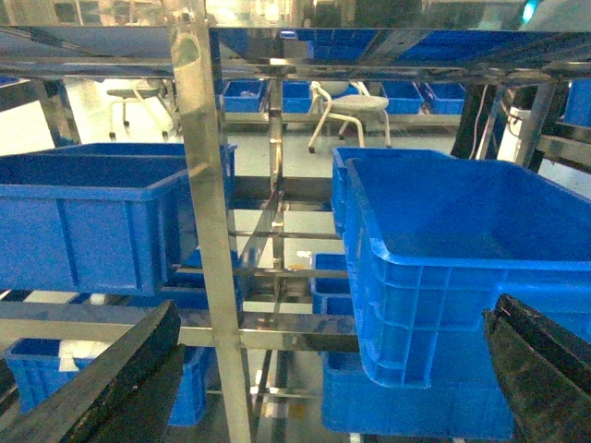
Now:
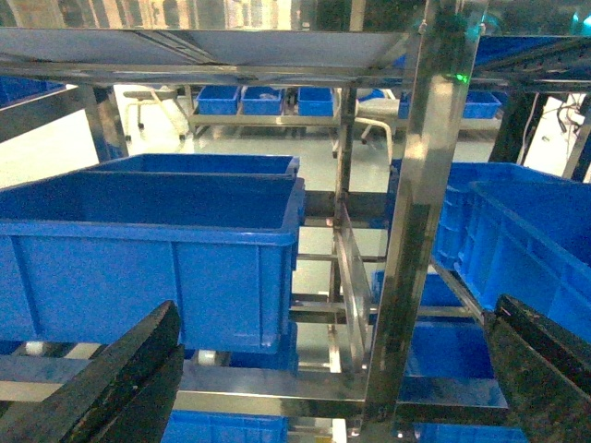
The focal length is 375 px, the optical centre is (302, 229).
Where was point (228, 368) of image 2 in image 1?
[111, 306]
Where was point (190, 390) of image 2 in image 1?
[74, 321]
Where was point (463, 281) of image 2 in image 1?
[345, 248]
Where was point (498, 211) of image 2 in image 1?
[351, 180]
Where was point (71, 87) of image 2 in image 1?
[23, 80]
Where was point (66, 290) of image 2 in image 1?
out of view
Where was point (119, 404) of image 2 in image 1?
on the gripper
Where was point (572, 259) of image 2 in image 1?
[362, 208]
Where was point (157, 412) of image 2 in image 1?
on the gripper
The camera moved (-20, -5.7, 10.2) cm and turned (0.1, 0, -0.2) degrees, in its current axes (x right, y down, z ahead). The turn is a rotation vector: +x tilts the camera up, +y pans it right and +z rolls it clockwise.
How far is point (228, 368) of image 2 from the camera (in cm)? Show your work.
In image 1: (111, 306)
Lens distortion: small
Without the rotation = (111, 306) rotated by (-0.1, 0, 0.2) degrees = (111, 306)
Disparity in x = 111 − 228 = -117 px
Pixels from centre = 111 − 302 = -191 px
Depth = (focal length × move right − pixels from centre × move ahead) / disparity = (375 × (-20) − (-191) × 10.2) / (-117) = (-7500 − (-1948.2)) / (-117) = -5551.8 / (-117) = 47.5 cm
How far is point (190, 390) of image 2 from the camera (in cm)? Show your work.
In image 1: (74, 321)
Lens distortion: small
Without the rotation = (74, 321) rotated by (-0.1, 0, 0.2) degrees = (74, 321)
Disparity in x = 74 − 190 = -116 px
Pixels from centre = 74 − 302 = -228 px
Depth = (focal length × move right − pixels from centre × move ahead) / disparity = (375 × (-20) − (-228) × 10.2) / (-116) = (-7500 − (-2325.6)) / (-116) = -5174.4 / (-116) = 44.6 cm
